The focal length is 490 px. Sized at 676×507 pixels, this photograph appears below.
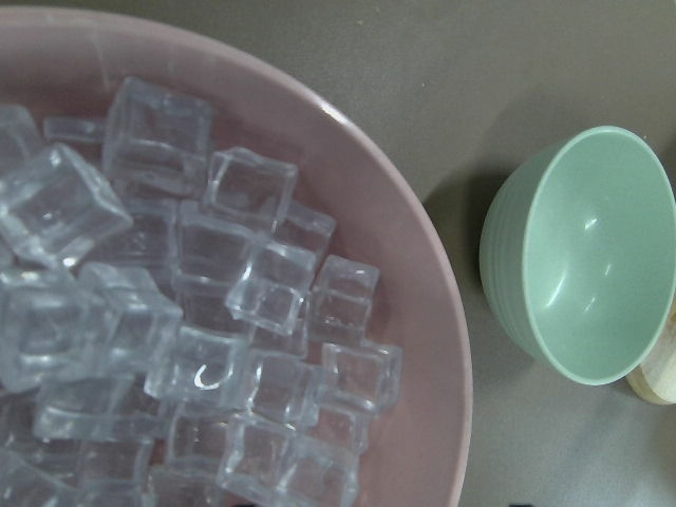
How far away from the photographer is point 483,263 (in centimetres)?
26.1

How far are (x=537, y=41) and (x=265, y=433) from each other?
277 mm

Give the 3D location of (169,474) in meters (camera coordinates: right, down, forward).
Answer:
(-0.056, 0.073, 0.160)

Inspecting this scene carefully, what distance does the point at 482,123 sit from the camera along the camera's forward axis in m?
0.283

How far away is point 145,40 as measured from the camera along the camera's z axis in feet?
0.353

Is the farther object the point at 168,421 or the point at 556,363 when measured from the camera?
the point at 556,363

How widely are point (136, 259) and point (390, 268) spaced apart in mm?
78

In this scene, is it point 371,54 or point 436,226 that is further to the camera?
point 436,226

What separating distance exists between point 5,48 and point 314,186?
0.283ft

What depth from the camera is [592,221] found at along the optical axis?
307mm

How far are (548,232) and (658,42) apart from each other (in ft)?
0.632

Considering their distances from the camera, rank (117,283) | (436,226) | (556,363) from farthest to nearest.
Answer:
1. (436,226)
2. (556,363)
3. (117,283)

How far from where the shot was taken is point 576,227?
30.8 centimetres

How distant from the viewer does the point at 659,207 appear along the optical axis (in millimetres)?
285

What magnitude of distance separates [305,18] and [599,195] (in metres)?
0.201

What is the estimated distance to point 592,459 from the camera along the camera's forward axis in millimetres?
354

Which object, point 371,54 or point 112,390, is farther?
point 371,54

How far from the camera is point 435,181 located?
0.269 m

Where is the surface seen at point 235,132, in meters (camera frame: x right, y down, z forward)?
(-0.031, -0.035, 0.143)

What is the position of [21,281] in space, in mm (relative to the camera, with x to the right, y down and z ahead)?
(-76, 7, 116)

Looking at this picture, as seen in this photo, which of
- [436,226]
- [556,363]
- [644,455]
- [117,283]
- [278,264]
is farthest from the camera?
[644,455]

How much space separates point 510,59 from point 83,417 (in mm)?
283

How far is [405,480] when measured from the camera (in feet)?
0.555
